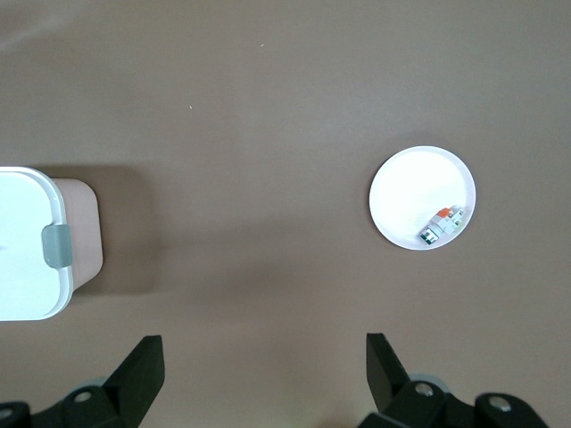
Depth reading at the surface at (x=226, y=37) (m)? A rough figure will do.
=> About 0.60 m.
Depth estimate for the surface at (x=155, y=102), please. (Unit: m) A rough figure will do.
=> About 0.63 m.
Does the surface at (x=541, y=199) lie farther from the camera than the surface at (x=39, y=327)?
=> No.
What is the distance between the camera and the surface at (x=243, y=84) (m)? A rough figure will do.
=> About 0.61 m.
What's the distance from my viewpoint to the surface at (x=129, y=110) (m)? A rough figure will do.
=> About 0.63 m.
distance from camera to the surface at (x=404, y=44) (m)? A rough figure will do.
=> About 0.59 m.
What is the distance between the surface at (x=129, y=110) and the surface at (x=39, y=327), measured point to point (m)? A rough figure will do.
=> About 0.49 m.
